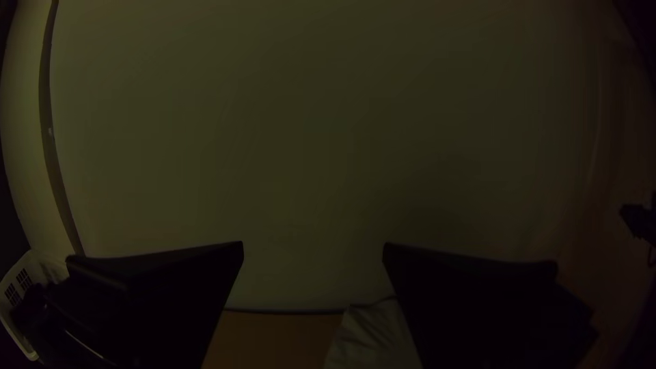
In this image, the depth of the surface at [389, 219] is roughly 17in.
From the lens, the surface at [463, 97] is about 14in away.
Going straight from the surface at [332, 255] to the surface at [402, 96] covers 12in.
